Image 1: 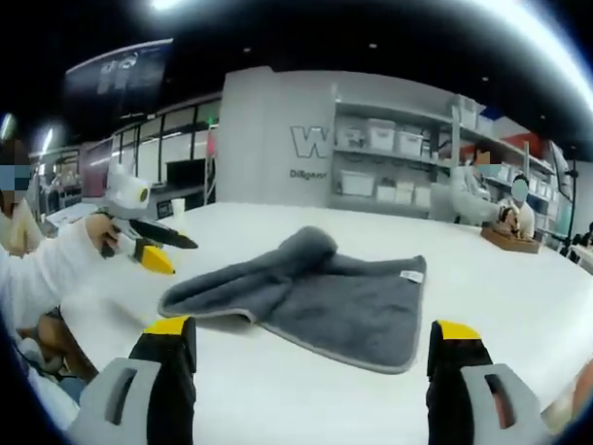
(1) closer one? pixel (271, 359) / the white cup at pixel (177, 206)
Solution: pixel (271, 359)
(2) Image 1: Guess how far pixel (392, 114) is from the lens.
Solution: 2.07 m
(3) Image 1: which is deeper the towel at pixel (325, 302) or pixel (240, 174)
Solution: pixel (240, 174)
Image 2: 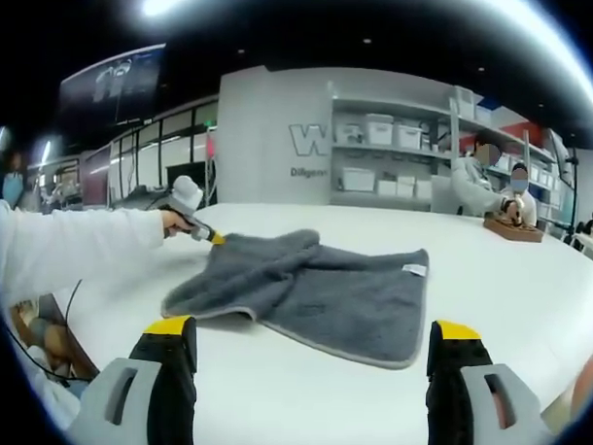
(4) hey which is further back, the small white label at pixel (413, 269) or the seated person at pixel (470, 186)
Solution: the seated person
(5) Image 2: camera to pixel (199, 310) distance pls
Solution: 0.26 m
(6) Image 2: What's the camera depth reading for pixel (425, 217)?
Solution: 0.96 m
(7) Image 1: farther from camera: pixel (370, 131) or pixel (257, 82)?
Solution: pixel (257, 82)
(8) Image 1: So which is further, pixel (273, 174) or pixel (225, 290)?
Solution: pixel (273, 174)
